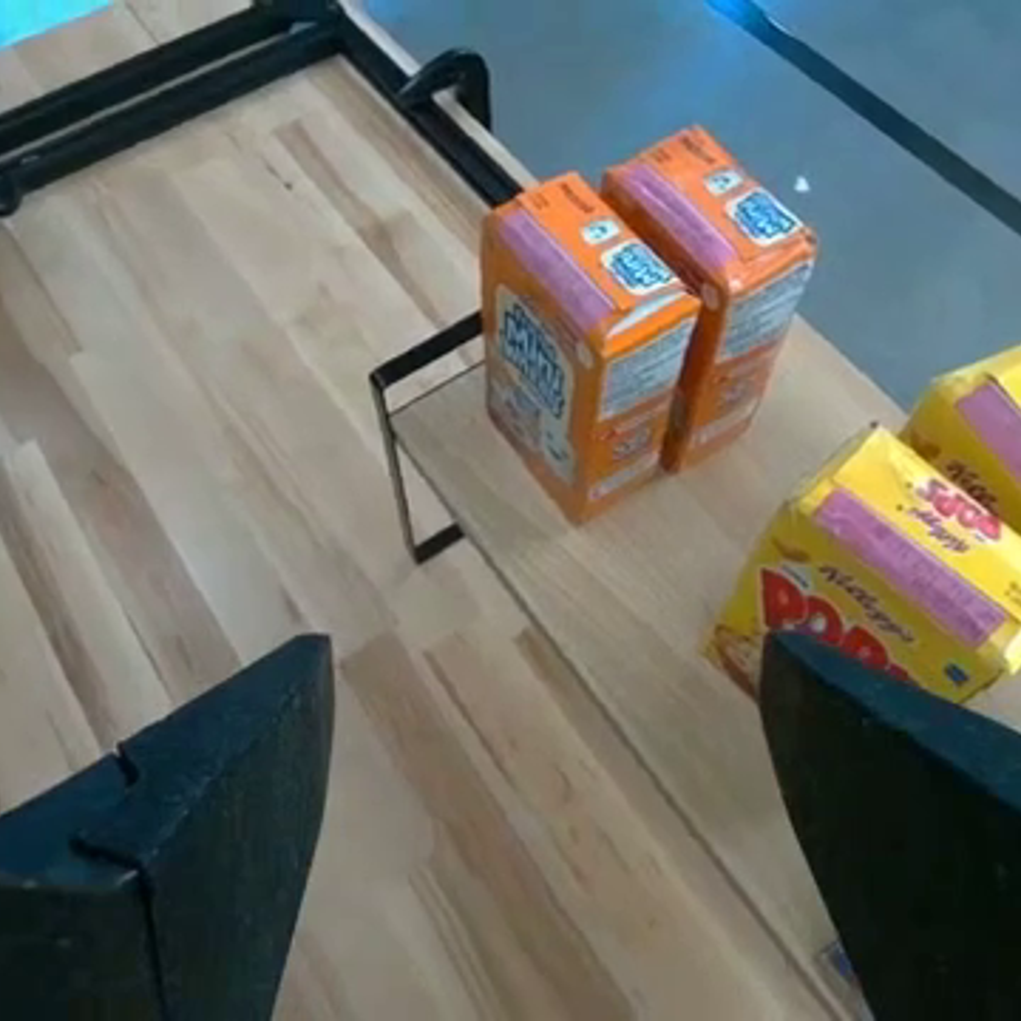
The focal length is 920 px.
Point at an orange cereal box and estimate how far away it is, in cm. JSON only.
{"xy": [588, 307], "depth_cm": 29.5}
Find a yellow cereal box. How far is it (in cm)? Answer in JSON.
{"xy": [891, 571], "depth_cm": 25.1}
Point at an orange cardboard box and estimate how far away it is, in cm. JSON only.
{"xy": [727, 236], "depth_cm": 30.8}
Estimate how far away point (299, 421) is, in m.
0.605
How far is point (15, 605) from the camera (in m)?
0.549
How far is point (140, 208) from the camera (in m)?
0.705
